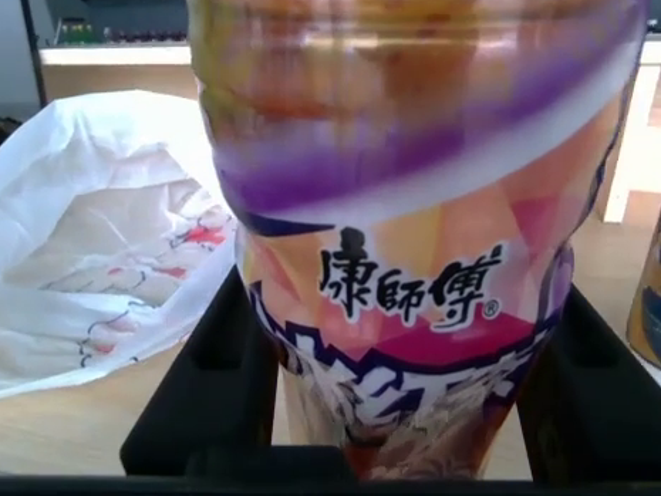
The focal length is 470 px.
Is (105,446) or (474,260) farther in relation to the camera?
(105,446)

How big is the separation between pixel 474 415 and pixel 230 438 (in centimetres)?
4.3

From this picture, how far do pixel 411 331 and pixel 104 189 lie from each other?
545 mm

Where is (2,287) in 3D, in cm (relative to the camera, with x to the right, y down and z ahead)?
(-26.1, 3.2, 38.9)

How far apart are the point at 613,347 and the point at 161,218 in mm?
515

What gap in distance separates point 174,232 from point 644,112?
50.1 centimetres

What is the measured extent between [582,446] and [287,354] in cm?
4.9

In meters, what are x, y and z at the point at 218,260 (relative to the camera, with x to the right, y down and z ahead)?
(-0.089, 0.010, 0.382)

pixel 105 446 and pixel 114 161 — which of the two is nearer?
pixel 105 446

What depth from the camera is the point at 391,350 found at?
0.072 m

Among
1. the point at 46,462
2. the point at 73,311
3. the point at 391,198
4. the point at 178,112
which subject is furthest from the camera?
the point at 178,112

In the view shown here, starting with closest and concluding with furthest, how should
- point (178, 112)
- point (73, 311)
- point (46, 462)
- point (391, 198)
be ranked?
point (391, 198), point (46, 462), point (73, 311), point (178, 112)

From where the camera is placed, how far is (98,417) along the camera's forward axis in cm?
29.1

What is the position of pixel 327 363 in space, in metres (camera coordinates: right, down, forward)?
(0.000, 0.019, 0.078)

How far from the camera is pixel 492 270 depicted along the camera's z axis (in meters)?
0.066

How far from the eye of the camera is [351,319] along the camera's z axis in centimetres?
7.1

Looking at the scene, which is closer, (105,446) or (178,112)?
(105,446)

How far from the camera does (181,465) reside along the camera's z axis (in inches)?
2.67

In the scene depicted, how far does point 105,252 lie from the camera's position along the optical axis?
486 mm

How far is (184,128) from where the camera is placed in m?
0.490

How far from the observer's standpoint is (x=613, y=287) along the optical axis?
0.381m

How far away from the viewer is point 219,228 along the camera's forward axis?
516 millimetres

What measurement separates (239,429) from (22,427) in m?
0.283
